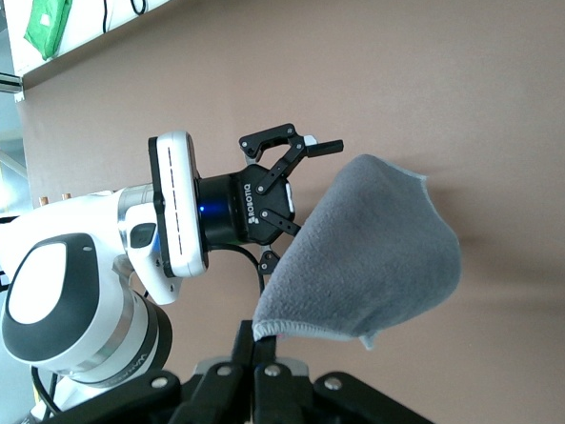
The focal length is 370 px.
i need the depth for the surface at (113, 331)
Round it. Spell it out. Thirty-four centimetres.
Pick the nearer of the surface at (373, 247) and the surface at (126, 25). The surface at (373, 247).
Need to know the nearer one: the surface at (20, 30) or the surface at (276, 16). The surface at (276, 16).
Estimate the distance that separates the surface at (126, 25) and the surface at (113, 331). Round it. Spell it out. Seventy-two centimetres.
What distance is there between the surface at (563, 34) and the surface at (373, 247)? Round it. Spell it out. Forty-two centimetres.
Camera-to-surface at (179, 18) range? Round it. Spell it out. Seventy-two centimetres.
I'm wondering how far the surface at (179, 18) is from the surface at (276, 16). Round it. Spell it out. Twenty-three centimetres.
